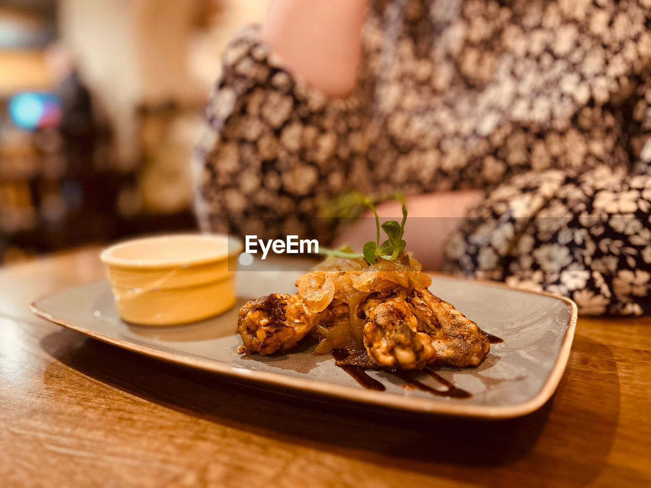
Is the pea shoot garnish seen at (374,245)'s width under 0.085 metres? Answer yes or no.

yes

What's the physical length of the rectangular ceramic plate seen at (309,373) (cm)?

Maybe 25.8 centimetres.

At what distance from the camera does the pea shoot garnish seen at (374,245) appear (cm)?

That's 26.7 centimetres.

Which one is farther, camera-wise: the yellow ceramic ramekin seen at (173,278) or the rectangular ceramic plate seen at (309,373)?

The more distant is the yellow ceramic ramekin.

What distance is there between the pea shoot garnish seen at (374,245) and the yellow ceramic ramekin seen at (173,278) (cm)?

12.1 centimetres or so.

